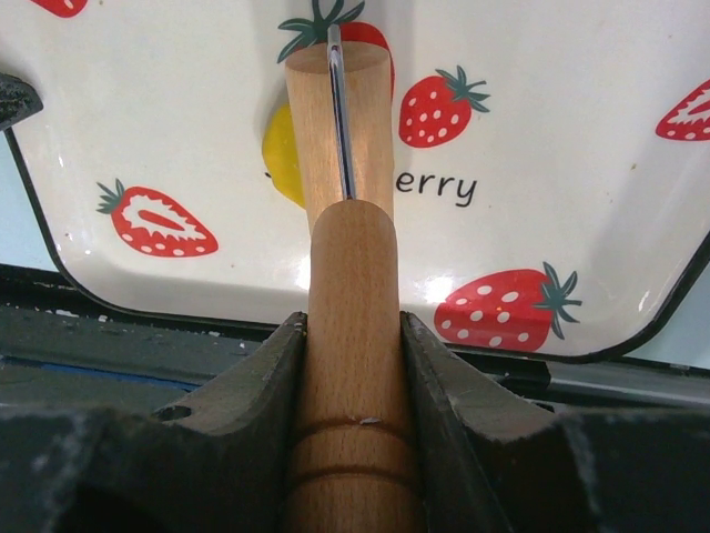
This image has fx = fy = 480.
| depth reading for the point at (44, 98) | 227 mm |
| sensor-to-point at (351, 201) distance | 152 mm |
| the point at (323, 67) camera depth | 169 mm |
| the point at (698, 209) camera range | 233 mm |
